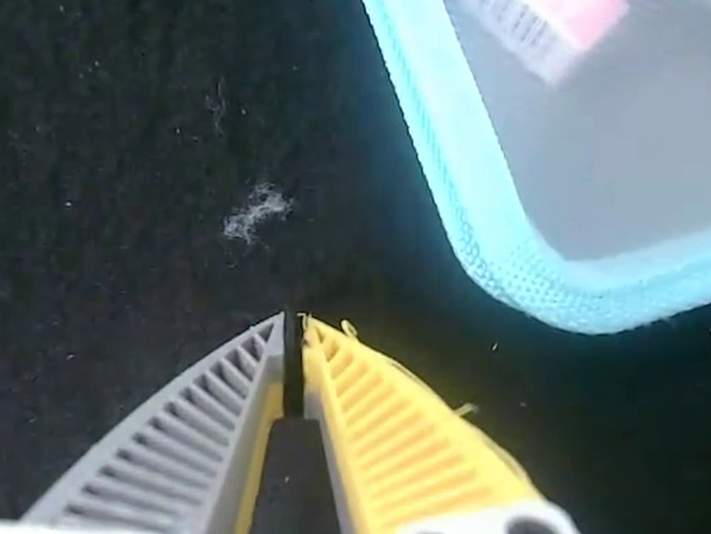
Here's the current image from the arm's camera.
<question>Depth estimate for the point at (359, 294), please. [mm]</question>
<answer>152 mm</answer>
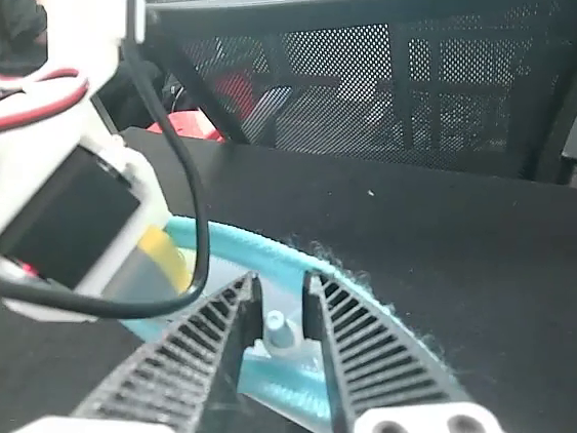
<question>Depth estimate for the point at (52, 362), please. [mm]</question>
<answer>384 mm</answer>
